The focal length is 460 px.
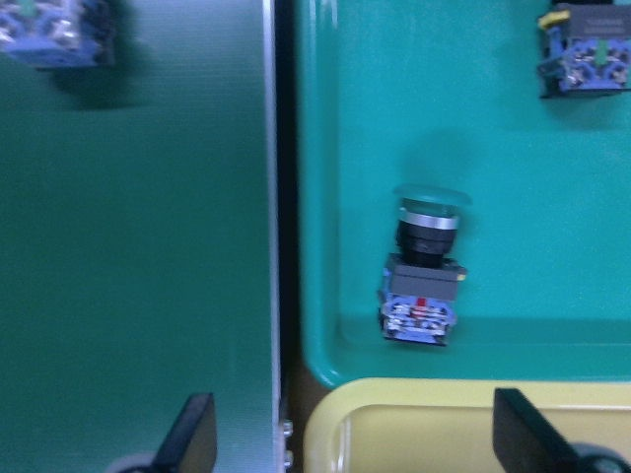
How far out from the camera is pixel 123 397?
7.54 inches

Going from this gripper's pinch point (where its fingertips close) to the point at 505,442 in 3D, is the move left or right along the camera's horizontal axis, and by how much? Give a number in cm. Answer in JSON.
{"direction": "right", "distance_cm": 4.4}

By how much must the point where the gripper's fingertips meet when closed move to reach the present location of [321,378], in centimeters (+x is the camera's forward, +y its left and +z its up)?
(7.8, 1.0, -1.6)

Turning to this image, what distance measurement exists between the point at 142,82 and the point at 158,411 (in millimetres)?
134

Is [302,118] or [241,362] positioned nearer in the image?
[241,362]

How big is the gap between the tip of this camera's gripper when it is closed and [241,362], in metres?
0.052

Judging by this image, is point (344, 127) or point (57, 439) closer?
point (57, 439)

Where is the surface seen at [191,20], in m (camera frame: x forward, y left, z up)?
(0.172, 0.047, 0.082)

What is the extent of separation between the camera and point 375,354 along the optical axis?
0.832 feet

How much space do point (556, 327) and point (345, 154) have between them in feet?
0.504

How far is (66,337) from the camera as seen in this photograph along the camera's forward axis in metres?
0.188

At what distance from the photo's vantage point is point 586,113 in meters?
0.243

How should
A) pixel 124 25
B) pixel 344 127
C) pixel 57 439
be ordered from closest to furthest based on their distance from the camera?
pixel 124 25
pixel 57 439
pixel 344 127

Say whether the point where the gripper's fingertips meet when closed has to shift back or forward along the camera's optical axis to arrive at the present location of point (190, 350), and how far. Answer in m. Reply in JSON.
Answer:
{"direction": "forward", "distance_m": 0.028}

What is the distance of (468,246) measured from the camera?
0.253m

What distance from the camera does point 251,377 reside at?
0.190 meters

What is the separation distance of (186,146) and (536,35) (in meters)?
0.189

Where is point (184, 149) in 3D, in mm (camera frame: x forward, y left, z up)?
(178, 52, 34)

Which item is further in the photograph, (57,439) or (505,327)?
(505,327)

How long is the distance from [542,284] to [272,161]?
0.171 meters

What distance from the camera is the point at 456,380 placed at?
0.235 m

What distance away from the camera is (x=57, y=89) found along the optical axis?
0.577 feet

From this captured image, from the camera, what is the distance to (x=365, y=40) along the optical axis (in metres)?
0.238

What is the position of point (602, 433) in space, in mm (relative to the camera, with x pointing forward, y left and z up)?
(266, -166, -115)

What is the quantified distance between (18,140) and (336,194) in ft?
0.477

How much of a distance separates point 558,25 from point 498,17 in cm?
3.1

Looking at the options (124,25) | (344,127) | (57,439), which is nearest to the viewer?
(124,25)
